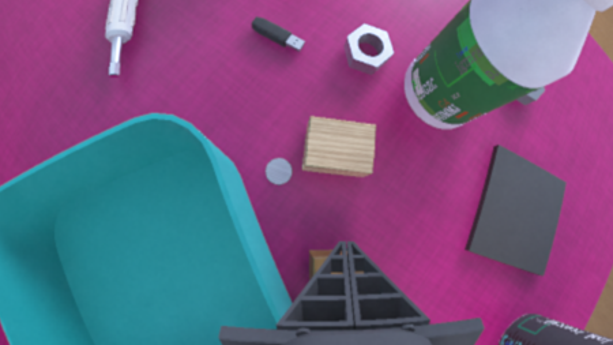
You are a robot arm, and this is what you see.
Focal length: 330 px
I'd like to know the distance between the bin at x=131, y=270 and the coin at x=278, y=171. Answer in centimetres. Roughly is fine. The distance of the bin at x=131, y=270 from the coin at x=278, y=171 is about 13 centimetres.
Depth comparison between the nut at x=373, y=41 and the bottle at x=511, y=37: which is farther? Of the nut at x=373, y=41 and the bottle at x=511, y=37, the more distant from the viewpoint is the nut.
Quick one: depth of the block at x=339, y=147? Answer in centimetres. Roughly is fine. The block at x=339, y=147 is at a depth of 21 centimetres.
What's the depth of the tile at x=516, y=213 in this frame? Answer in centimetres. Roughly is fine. The depth of the tile at x=516, y=213 is 24 centimetres.
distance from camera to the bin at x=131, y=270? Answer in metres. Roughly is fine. From where the picture was taken, the bin at x=131, y=270 is about 0.22 metres away.
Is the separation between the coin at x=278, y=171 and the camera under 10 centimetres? no
